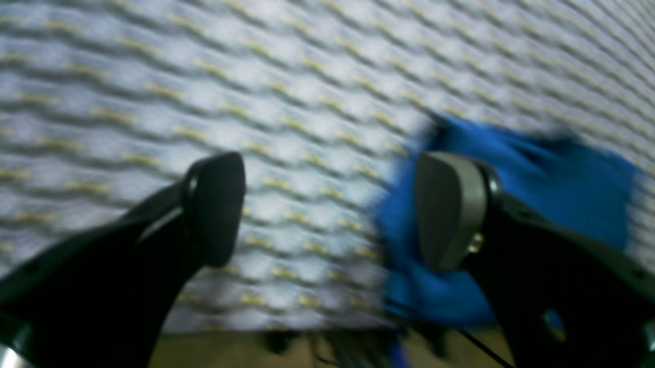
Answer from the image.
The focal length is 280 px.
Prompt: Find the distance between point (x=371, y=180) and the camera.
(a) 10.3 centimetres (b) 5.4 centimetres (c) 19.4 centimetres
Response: c

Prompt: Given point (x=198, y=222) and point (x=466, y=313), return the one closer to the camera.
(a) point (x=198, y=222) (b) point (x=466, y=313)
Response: a

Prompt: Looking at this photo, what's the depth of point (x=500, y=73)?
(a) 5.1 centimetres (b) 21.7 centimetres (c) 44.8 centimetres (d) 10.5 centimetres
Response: b

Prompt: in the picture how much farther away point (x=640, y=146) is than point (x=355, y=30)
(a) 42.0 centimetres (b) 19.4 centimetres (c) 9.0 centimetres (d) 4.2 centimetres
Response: c

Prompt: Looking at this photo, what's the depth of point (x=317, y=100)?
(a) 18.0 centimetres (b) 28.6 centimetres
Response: a

